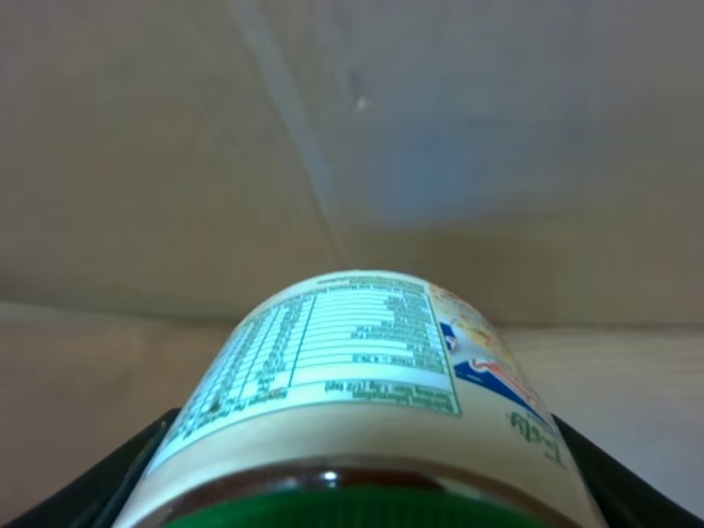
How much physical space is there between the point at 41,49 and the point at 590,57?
0.835 feet

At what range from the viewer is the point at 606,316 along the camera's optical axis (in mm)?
341

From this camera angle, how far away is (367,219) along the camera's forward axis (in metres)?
0.30

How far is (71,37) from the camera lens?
8.89 inches

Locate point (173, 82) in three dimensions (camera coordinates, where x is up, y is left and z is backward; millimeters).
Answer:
(91, 89, -240)

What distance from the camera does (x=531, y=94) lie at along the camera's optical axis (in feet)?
0.69

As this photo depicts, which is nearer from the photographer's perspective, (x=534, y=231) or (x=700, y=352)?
(x=534, y=231)

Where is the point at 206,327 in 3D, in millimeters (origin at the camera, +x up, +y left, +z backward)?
(-62, 140, -464)

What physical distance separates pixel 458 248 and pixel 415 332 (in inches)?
9.39

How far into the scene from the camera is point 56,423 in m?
0.44

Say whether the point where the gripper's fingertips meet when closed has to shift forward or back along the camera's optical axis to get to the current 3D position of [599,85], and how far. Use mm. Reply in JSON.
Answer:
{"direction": "forward", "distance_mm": 107}

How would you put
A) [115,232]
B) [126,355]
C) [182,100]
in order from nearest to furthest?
[182,100]
[115,232]
[126,355]

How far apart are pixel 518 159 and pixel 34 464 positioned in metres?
0.47

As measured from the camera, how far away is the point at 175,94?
9.68 inches

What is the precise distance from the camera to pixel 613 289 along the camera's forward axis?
0.31 metres

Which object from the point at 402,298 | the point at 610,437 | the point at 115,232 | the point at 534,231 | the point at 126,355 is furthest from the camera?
the point at 126,355

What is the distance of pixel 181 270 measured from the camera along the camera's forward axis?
1.302ft

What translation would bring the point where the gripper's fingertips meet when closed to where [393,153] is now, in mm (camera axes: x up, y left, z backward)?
(94, -20, -159)

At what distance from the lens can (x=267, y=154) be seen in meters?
0.27

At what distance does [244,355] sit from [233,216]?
0.26m

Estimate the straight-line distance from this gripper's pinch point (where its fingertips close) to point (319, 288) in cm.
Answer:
3.1

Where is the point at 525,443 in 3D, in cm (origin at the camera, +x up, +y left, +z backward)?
(-2.3, -2.2, -6.0)

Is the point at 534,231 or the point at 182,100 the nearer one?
the point at 182,100

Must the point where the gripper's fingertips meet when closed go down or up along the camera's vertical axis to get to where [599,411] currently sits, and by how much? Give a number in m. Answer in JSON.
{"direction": "down", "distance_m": 0.068}

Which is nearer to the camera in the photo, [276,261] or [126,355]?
[276,261]

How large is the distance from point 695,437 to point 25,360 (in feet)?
1.96

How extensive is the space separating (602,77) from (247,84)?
0.532ft
